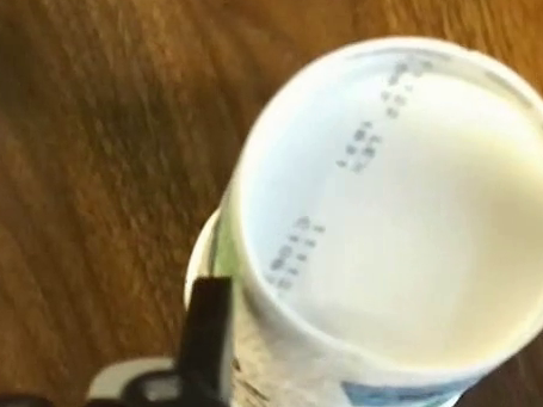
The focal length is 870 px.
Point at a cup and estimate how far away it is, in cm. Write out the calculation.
Location: (393, 235)
Opposite edges: (264, 110), (488, 370)
Apparent size = sqrt((488 - 264)^2 + (370 - 110)^2) = 343 px
True size: about 5.8 cm
Depth = focal length * true size / apparent size = 870 * 5.8 / 343 = 14.7 cm
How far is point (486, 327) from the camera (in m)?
0.14
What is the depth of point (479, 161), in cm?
15.0
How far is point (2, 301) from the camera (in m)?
0.25
